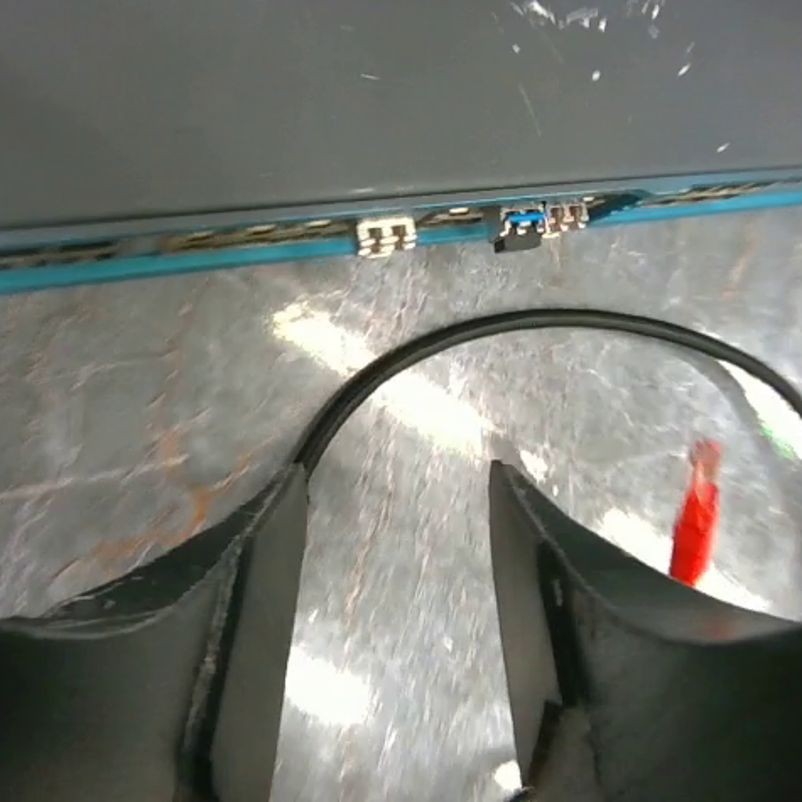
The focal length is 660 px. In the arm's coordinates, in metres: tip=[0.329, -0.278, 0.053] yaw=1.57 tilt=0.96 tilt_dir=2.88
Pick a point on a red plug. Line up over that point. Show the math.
Red plug: at (693, 532)
Where the gripper would land: (346, 469)
Offset right in the image ≈ 0.089 m
Offset up in the image ≈ -0.018 m
Image right, in the arm's axes = (cos(yaw), sin(yaw)) = (cos(1.57), sin(1.57)) = (0.001, 1.000)
Image up, in the arm's axes = (-sin(yaw), cos(yaw)) = (-1.000, 0.001)
Move = offset right × image right + offset up × image up = 0.089 × (0.001, 1.000) + (-0.018) × (-1.000, 0.001) = (0.018, 0.089) m
New position = tip + move = (0.329, -0.278) + (0.018, 0.089) = (0.347, -0.189) m
Length of the move = √(0.018² + 0.089²) = 0.091 m
Lined up before moving (within 0.02 m)? 0.091 ≥ 0.02, so no
